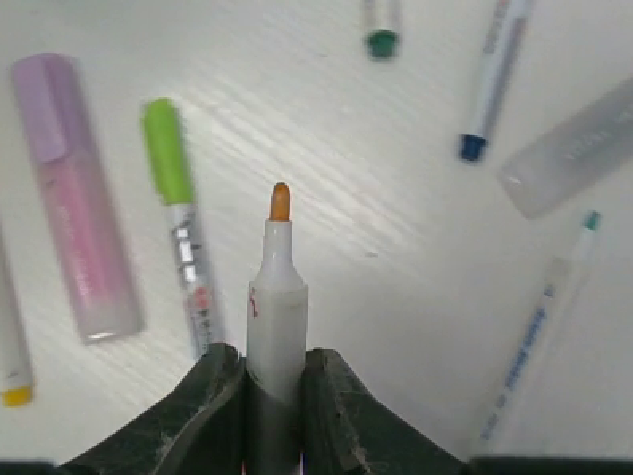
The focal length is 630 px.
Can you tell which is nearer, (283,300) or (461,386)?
(283,300)

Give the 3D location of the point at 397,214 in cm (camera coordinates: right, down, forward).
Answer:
(3.1, -0.9, 24.5)

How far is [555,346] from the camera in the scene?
0.780 feet

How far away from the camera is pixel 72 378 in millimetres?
249

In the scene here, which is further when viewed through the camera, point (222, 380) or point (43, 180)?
point (43, 180)

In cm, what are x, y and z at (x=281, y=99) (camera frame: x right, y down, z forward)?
(-1.4, -5.4, 25.0)

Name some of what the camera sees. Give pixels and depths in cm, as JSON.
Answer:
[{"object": "bare orange nib", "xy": [281, 203], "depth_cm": 14.2}]

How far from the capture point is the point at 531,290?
0.240 m

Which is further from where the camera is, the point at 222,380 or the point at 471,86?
the point at 471,86

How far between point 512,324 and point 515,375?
19 mm

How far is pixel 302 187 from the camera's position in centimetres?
24.8

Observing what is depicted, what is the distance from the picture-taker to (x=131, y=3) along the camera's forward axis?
257 millimetres

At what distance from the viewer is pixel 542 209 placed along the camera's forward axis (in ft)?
0.775

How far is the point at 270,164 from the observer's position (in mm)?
249

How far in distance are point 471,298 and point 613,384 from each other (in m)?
0.061

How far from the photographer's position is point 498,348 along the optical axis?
239 millimetres

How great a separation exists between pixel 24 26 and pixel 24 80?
0.109 feet

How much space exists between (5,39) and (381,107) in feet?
0.520
